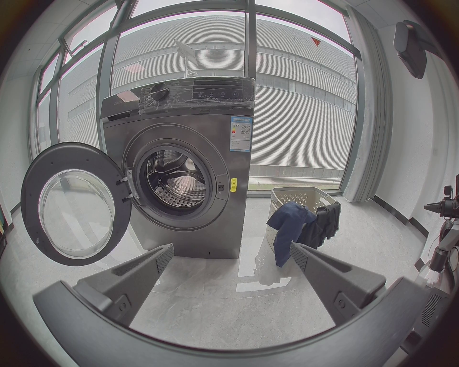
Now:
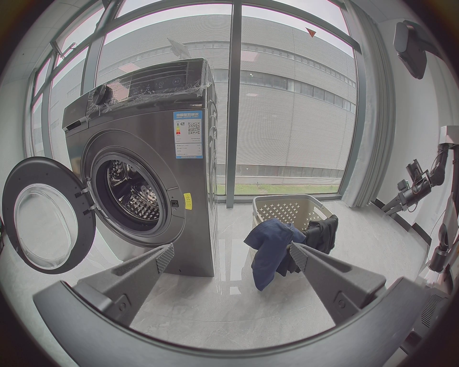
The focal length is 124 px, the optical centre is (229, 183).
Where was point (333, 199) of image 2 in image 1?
[335, 195]
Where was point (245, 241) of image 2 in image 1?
[268, 222]
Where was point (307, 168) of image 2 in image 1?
[311, 166]
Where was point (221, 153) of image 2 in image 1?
hidden
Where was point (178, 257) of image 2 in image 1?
[212, 238]
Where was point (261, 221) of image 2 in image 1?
[281, 204]
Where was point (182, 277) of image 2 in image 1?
[208, 261]
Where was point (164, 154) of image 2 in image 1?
[219, 147]
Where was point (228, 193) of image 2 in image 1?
hidden
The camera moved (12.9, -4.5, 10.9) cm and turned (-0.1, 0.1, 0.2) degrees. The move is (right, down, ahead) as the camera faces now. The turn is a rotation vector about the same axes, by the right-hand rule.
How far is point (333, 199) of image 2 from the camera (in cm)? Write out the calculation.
Same point in image 1: (335, 195)
Lens distortion: too large to triangulate
Estimated depth: about 127.9 cm
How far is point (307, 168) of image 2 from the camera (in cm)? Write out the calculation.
Same point in image 1: (311, 166)
Lens distortion: too large to triangulate
Estimated depth: about 118.2 cm
